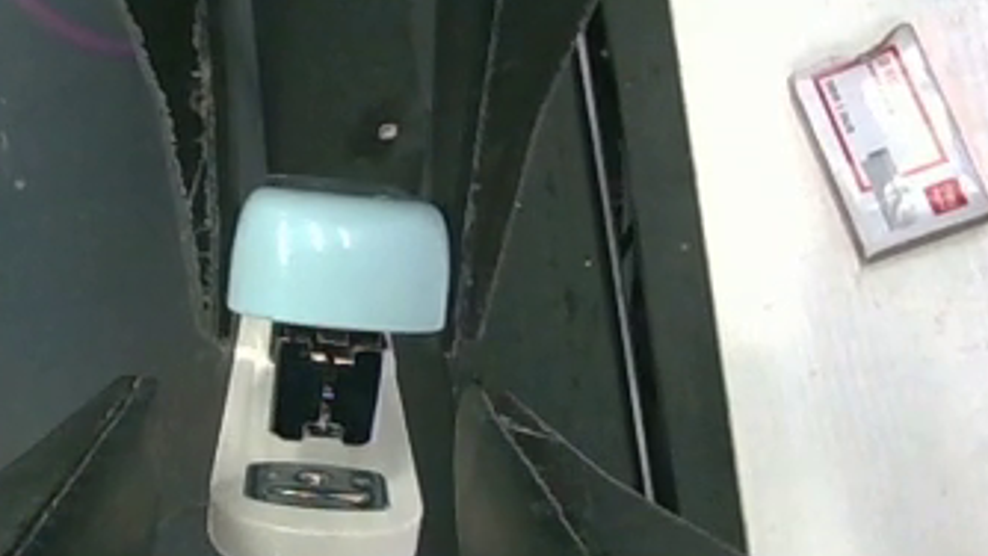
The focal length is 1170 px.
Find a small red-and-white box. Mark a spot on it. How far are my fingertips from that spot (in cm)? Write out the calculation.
Where the fingertips would meet: at (305, 412), depth: about 14.9 cm
Small red-and-white box: at (897, 137), depth: about 36.5 cm
Ahead = object depth - fingertip depth = 36.5 - 14.9 = 21.6 cm
Right of the fingertips: about 18.3 cm
Down from the fingertips: about -5.9 cm
Total distance = sqrt(ahead^2 + right^2 + down^2) = sqrt(21.6^2 + 18.3^2 + (-5.9)^2) = 28.9 cm
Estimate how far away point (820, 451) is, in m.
0.374
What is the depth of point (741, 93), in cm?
40.1
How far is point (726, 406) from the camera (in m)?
0.392
